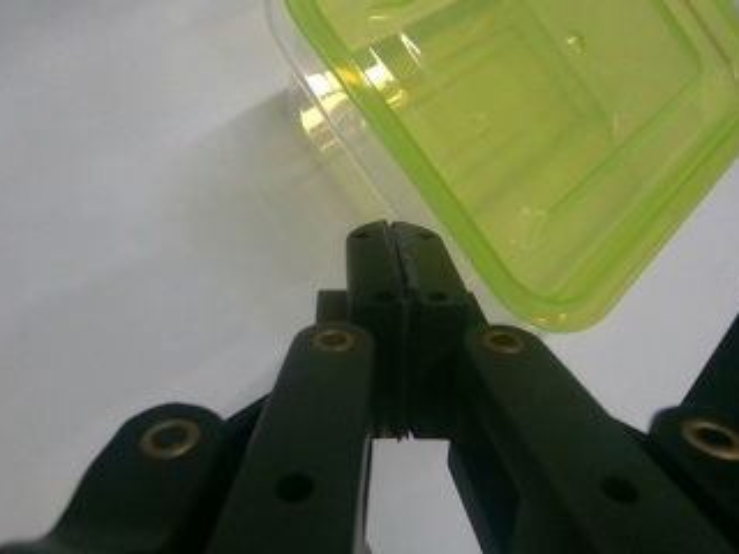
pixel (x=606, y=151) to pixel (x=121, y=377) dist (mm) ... 188
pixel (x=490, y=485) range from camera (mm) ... 69
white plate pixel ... not in this picture
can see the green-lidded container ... yes
